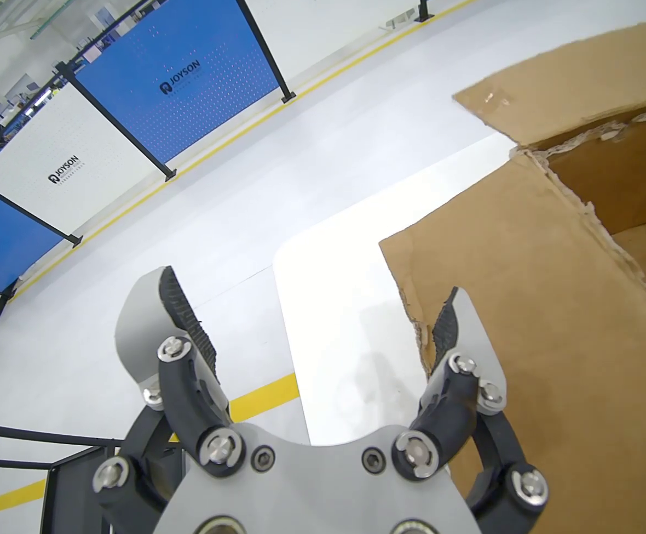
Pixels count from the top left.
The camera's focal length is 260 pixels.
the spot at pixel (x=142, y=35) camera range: 1891 millimetres
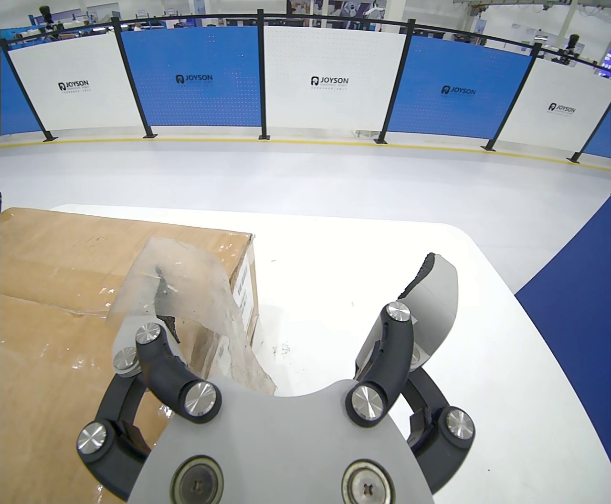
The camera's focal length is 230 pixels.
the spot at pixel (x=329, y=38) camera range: 2132 millimetres
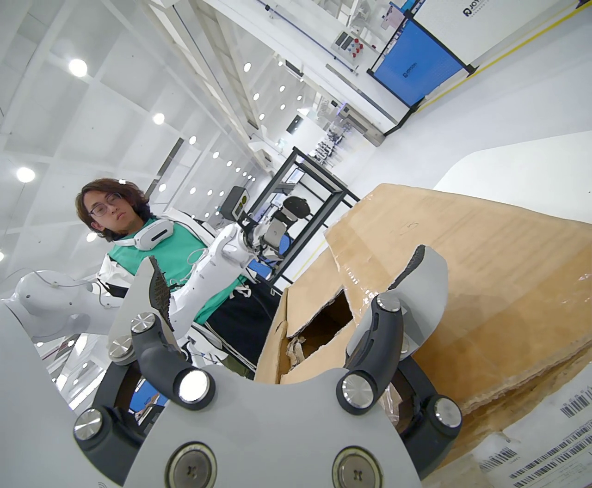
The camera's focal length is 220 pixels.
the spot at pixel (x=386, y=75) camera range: 3504 millimetres
